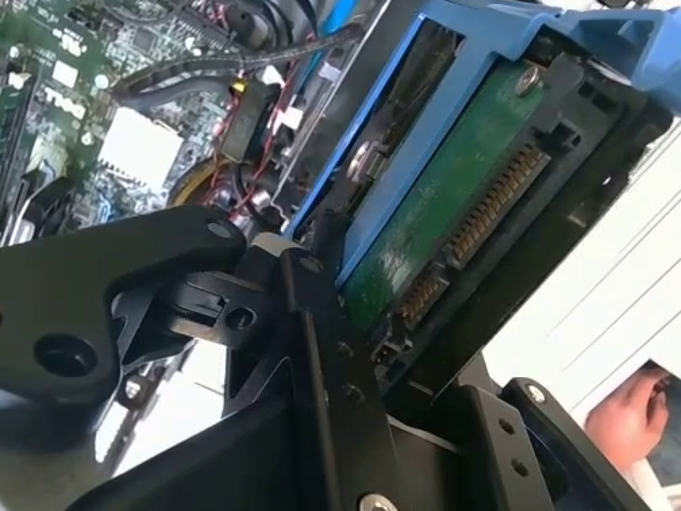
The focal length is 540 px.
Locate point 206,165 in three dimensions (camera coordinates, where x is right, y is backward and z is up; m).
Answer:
(-0.080, -0.321, 0.053)

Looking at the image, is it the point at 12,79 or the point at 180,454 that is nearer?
the point at 180,454

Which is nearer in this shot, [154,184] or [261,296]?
[261,296]

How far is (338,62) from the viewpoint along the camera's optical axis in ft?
0.853

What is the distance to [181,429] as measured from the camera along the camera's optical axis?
0.296 meters

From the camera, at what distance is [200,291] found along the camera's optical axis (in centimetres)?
10.4

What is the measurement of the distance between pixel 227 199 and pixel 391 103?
0.596ft

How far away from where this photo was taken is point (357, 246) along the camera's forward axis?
0.131 m

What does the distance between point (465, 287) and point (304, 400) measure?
3.8 cm

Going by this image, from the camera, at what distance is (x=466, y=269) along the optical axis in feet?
0.325

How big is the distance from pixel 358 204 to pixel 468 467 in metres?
0.081

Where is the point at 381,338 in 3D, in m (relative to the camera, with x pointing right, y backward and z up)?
(0.008, -0.107, -0.017)

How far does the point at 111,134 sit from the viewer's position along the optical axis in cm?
36.6

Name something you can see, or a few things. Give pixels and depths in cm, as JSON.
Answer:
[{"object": "green circuit board", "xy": [434, 219], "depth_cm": 10.7}]

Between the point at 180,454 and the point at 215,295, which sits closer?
the point at 180,454

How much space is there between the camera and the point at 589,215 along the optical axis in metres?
0.089

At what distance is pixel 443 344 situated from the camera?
105 mm
